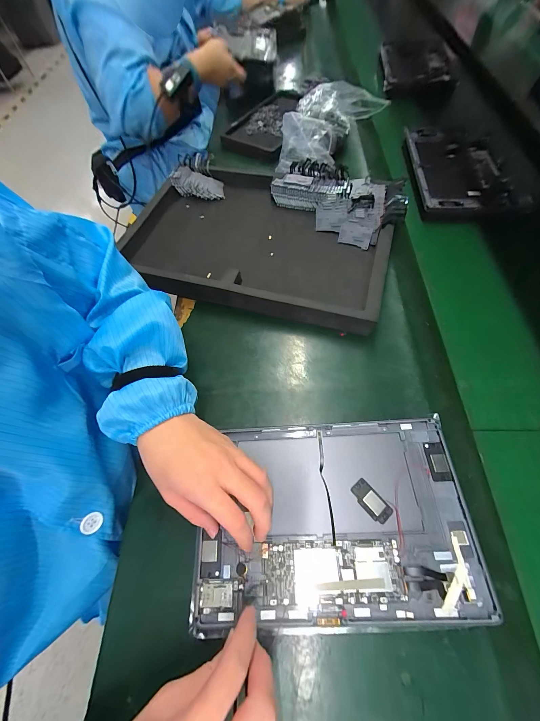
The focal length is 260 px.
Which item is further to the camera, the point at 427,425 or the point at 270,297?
the point at 270,297

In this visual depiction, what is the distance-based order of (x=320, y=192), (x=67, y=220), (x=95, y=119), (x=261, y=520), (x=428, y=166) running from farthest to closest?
(x=95, y=119) → (x=428, y=166) → (x=320, y=192) → (x=67, y=220) → (x=261, y=520)

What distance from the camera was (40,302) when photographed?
20.9 centimetres

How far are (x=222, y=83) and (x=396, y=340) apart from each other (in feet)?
2.753

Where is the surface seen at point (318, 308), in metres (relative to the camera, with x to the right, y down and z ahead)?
(0.064, -0.070, 0.350)

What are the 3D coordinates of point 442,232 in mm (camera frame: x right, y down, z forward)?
(302, -223, 457)

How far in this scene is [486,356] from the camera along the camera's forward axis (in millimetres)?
360

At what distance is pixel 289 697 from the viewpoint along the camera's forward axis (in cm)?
22.2

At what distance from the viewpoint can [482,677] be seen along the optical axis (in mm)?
214

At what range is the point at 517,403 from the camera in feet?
1.078

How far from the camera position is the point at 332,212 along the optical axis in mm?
438

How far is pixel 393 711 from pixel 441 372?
0.315 metres

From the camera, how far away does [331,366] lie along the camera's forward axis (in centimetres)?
35.5

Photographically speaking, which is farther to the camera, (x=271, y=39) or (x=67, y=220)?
(x=271, y=39)

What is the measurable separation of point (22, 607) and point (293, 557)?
0.840 feet

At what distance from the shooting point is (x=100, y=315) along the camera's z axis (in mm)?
288

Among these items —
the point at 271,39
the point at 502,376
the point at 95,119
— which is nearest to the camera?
the point at 502,376

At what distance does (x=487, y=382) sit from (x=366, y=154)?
0.557 metres

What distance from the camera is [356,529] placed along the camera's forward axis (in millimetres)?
251

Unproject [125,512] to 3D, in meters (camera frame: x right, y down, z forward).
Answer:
(-0.178, 0.187, 0.323)

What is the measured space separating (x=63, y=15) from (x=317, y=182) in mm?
625

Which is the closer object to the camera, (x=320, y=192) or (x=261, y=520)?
(x=261, y=520)

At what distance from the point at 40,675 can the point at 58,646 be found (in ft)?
0.184
